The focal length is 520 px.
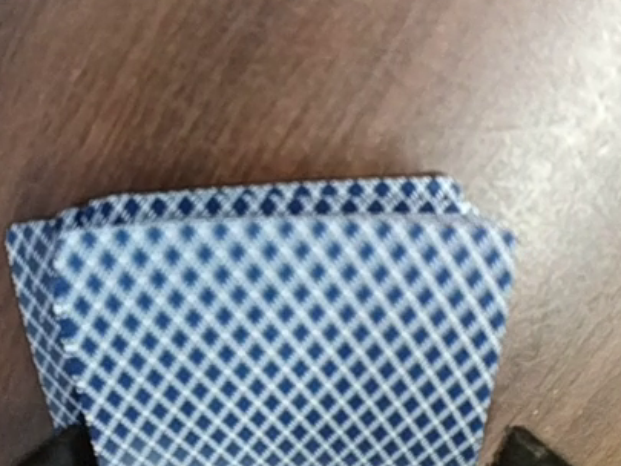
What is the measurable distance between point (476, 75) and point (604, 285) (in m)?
0.05

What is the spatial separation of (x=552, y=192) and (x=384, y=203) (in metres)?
0.03

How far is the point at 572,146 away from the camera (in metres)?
0.08

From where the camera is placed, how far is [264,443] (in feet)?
0.26

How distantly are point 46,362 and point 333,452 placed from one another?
0.05 meters

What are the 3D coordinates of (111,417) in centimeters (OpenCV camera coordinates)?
(-3.2, 3.0, 7.5)

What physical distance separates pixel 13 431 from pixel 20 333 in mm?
28

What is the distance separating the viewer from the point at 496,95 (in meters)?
0.08

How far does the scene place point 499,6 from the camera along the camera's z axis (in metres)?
0.07

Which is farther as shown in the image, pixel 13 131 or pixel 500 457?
pixel 500 457

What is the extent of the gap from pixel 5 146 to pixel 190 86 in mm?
34

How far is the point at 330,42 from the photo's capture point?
7.6cm

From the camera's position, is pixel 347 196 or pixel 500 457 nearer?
pixel 347 196

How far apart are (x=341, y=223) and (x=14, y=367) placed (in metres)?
0.07

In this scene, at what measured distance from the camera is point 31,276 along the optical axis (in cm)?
8.0

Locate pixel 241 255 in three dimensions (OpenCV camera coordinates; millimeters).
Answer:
(-9, 3, 69)

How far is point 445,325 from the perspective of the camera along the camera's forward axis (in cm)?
7.4

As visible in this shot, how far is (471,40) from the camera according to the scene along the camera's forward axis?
0.08m

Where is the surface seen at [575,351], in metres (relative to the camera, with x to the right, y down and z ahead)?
(0.057, 0.026, 0.099)

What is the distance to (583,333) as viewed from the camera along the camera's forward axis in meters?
0.10

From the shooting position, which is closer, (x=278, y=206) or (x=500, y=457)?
(x=278, y=206)
